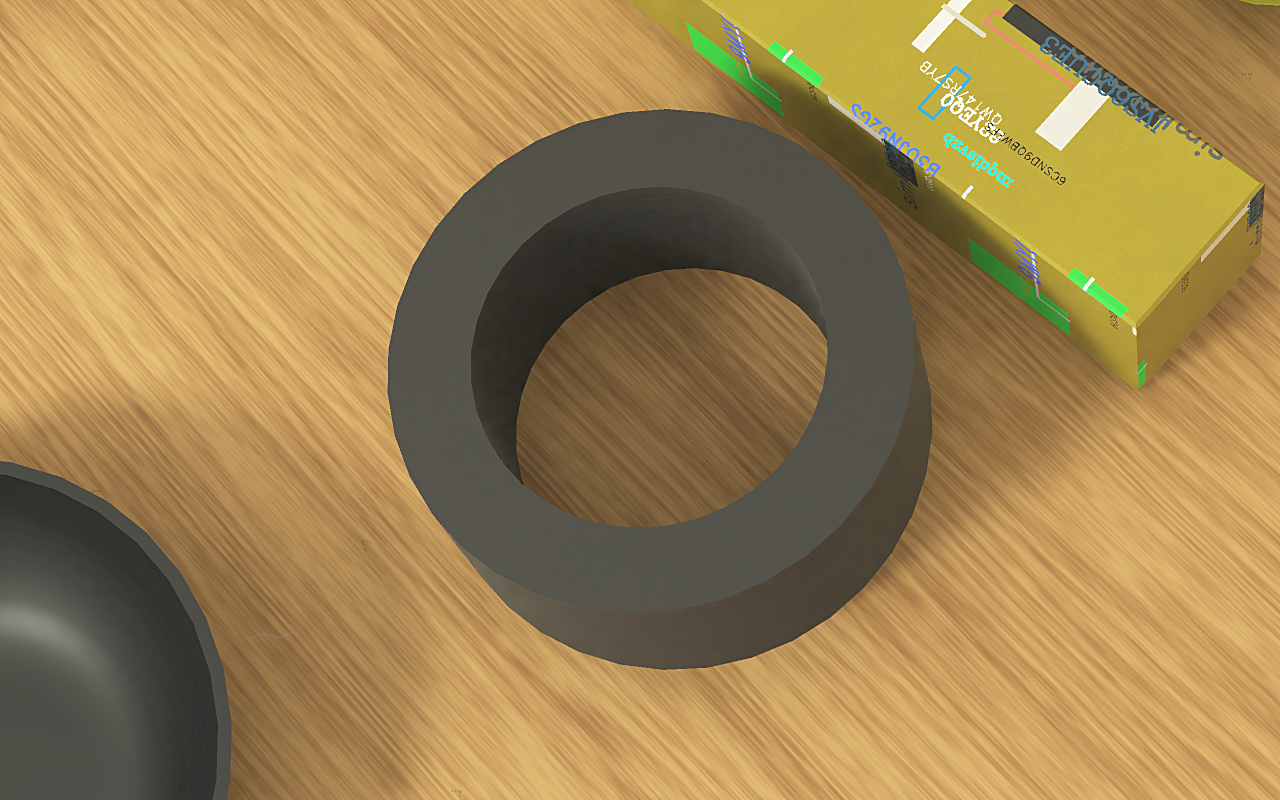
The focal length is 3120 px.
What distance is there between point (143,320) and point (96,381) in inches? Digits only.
0.7
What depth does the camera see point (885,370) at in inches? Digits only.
25.4
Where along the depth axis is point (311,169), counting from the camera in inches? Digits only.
29.0
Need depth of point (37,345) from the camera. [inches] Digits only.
28.9
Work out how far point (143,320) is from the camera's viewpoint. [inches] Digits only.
28.8
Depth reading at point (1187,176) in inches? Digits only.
25.8
